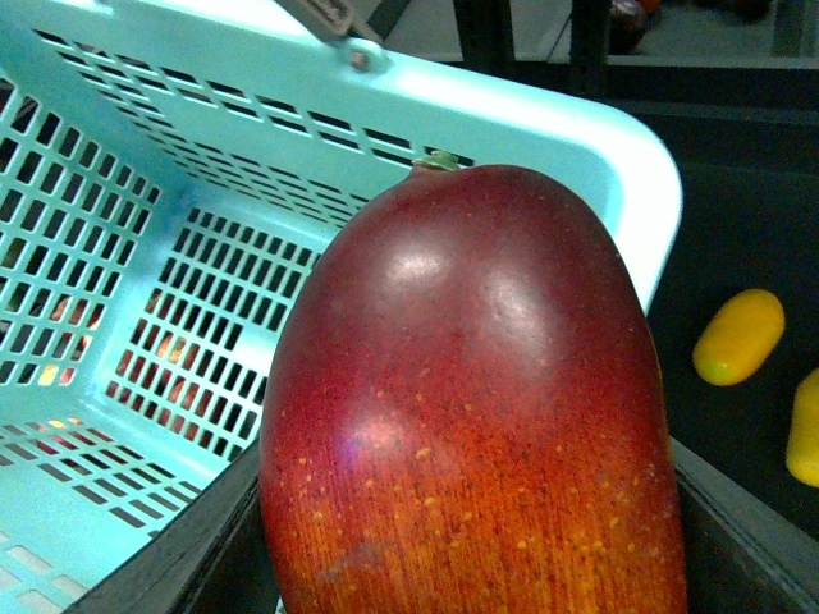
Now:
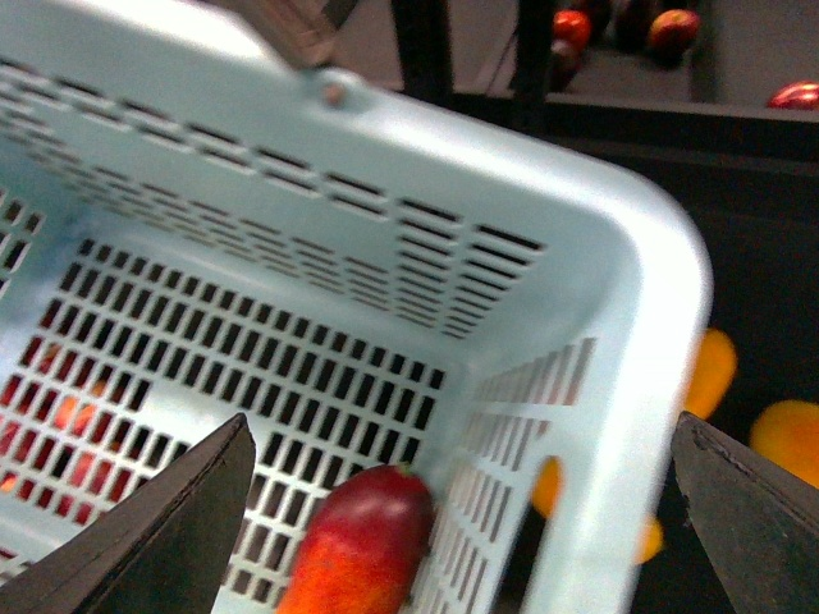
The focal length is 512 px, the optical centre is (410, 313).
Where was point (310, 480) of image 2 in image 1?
hidden
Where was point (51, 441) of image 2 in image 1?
[168, 372]
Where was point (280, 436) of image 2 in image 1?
hidden
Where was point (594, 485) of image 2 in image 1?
hidden
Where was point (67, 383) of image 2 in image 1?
[179, 326]
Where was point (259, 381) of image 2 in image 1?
hidden
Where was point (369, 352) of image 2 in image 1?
hidden
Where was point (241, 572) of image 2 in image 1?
hidden
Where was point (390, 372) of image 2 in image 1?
hidden
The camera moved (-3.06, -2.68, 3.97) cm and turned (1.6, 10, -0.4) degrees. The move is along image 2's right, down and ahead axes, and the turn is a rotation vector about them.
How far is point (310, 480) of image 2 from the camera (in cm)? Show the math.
In image 1: hidden, so can't triangulate
Depth by eye ≈ 33.0 cm
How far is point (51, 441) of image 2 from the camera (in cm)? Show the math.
In image 1: (168, 372)
Lens distortion: small
With the camera's turn undone = (168, 372) rotated by (-1.6, -10, 0.4) degrees = (46, 392)
Shift in y = 392 - 441 = -49 px
Pixels from centre = 392 - 313 = 79 px
Depth = (focal length × move down - pixels from centre × move ahead) / shift = (512 × (-2.68) - 79 × 3.97) / (-49) = (-1372.16 - 313.63) / (-49) = -1685.79 / (-49) = 34.4 cm
